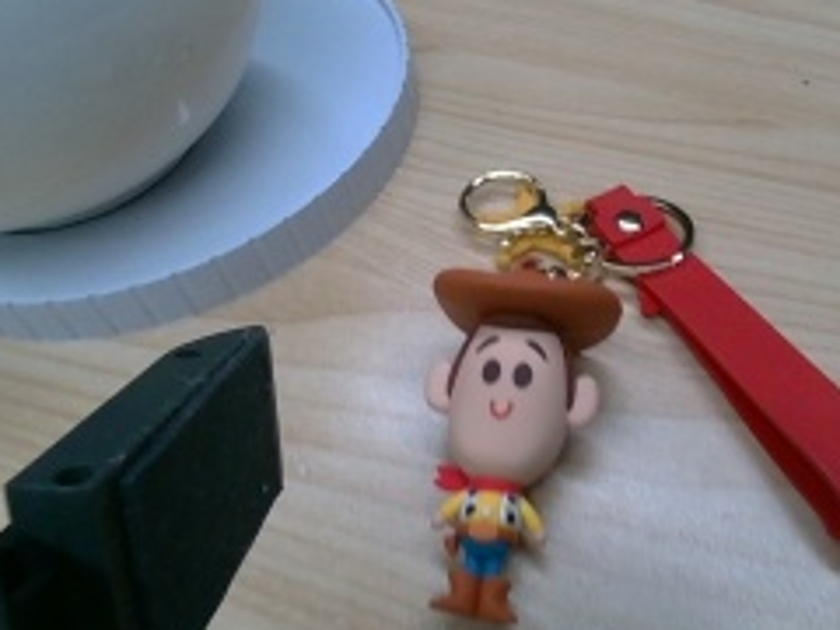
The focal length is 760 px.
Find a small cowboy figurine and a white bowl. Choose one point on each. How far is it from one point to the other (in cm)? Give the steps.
Small cowboy figurine: pixel (512, 393), depth ≈ 14.8 cm
White bowl: pixel (12, 57), depth ≈ 13.7 cm
Difference across the image ≈ 11.0 cm
Depth difference = 14.8 − 13.7 = 1.1 cm
Straight-line distance = √(difference across the image² + depth difference²) = √(11.0² + 1.1²) = 11.1 cm
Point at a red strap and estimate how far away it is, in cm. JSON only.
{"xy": [817, 435], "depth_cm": 15.1}
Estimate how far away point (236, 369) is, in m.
0.087
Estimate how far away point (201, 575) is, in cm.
7.7
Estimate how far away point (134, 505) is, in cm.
6.5
